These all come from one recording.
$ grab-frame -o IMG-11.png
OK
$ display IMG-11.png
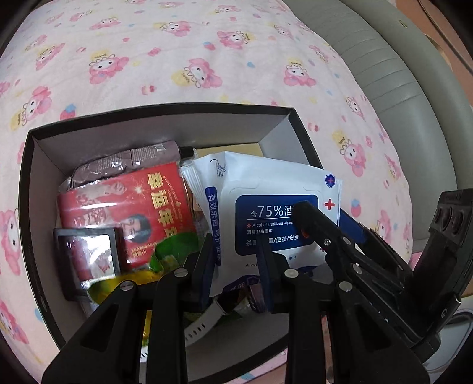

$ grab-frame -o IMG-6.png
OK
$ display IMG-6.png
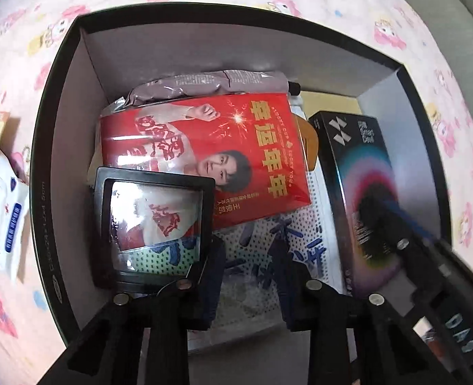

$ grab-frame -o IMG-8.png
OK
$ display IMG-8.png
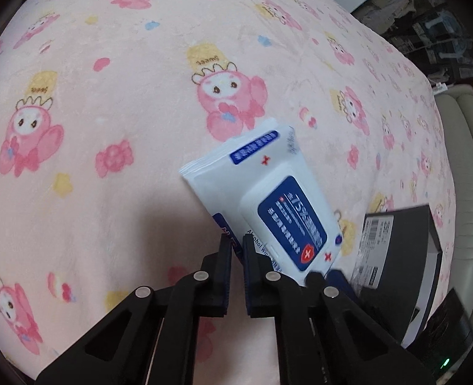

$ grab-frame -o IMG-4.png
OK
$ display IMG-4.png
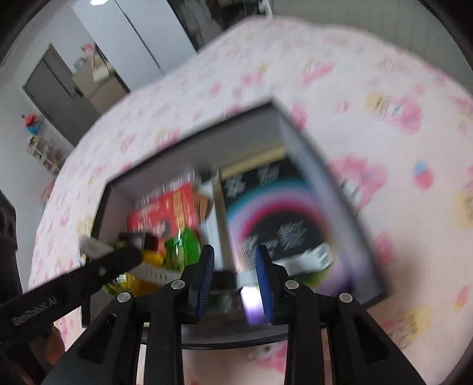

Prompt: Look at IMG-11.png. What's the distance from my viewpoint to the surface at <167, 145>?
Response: 7.1 in

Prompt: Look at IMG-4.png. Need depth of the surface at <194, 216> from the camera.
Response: 8.9 in

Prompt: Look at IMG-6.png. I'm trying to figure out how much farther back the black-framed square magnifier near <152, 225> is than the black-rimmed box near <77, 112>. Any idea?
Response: 1.4 in

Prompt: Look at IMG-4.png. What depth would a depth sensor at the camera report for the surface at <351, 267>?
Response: 4.9 in

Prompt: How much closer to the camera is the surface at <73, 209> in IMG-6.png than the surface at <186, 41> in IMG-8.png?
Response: 2.4 in

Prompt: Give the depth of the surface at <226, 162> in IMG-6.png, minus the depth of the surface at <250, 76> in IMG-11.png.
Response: -6.9 in

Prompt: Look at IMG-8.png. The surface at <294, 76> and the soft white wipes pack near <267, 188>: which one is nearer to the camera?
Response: the soft white wipes pack near <267, 188>

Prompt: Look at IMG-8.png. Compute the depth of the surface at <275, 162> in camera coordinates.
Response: 5.7 in

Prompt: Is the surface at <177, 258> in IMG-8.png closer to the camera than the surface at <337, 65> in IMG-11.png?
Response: yes

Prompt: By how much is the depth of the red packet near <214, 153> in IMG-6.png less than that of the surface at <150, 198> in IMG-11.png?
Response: 1.1 in

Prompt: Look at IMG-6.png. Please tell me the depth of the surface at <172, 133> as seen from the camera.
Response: 5.0 in

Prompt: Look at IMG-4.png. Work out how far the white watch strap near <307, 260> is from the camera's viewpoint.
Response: 6.1 in

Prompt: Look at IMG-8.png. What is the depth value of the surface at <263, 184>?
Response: 5.5 in

